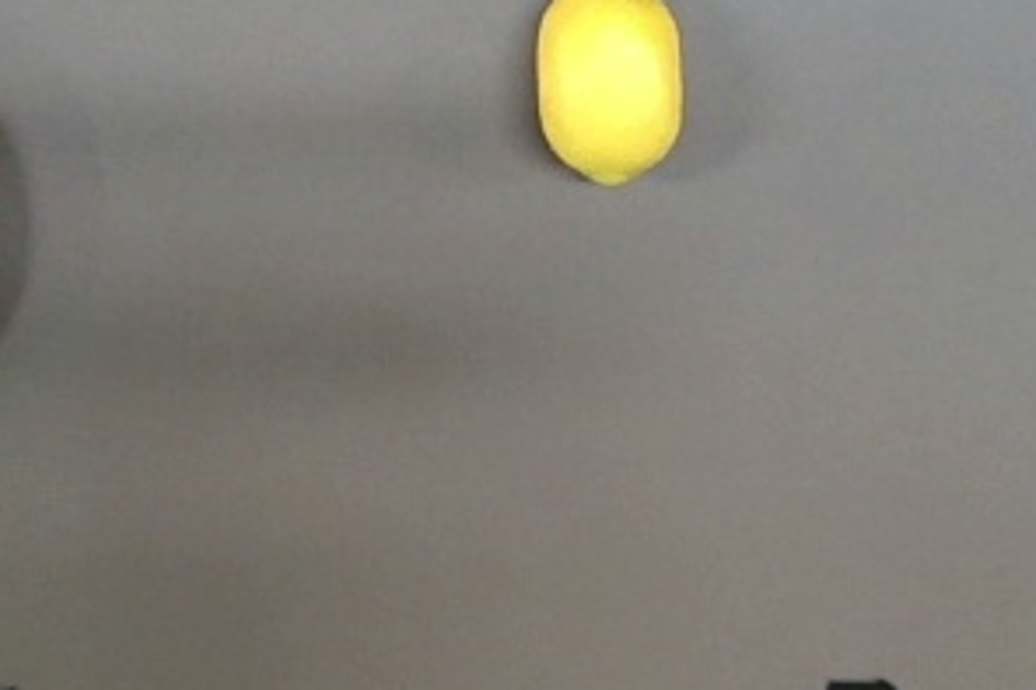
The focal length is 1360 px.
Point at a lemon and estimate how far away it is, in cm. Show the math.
Location: (607, 47)
Edge pixels: (537, 71), (680, 71)
Span in pixels = 680 - 537 = 143 px
Real span ≈ 5.8 cm
Depth = focal length * real span / span in pixels = 1360 * 5.8 / 143 = 55.2 cm
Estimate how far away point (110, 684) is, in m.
0.673
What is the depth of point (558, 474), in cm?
63.2
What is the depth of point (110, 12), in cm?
60.4
